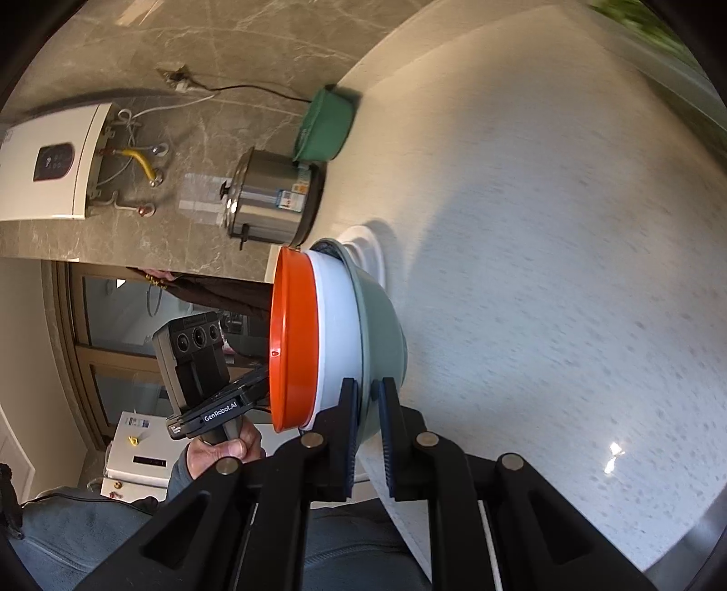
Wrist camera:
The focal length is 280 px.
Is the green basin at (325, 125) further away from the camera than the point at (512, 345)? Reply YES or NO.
YES

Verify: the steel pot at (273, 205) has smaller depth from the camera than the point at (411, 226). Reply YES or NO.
NO

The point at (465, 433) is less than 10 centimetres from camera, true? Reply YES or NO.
NO

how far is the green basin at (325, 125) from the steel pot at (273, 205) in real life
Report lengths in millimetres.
207

